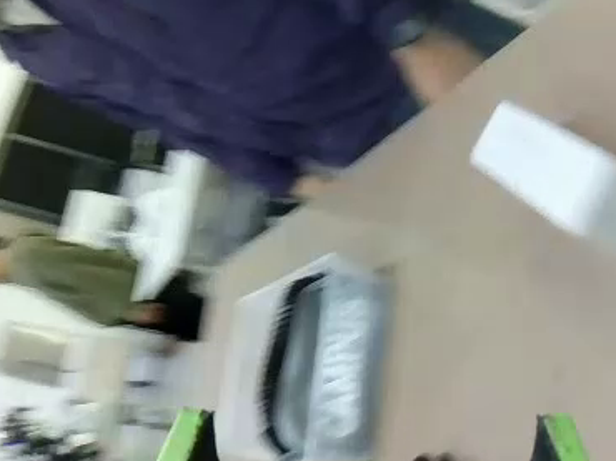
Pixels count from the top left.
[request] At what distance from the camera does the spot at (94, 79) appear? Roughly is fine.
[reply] 77 cm
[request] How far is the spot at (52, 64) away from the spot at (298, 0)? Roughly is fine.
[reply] 35 cm
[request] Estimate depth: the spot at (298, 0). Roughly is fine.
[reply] 66 cm
